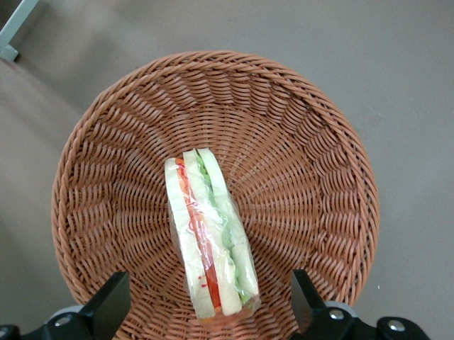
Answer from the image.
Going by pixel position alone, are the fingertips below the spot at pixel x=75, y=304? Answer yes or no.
no
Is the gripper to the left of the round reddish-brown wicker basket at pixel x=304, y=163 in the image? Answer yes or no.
yes
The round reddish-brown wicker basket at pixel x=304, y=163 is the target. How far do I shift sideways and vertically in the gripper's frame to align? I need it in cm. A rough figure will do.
9 cm to the right, then 4 cm up
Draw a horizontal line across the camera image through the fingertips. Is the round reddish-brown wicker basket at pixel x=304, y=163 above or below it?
above
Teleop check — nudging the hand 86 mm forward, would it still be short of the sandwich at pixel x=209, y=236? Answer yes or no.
no
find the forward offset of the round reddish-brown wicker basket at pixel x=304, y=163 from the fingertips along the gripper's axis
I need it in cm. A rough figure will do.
13 cm
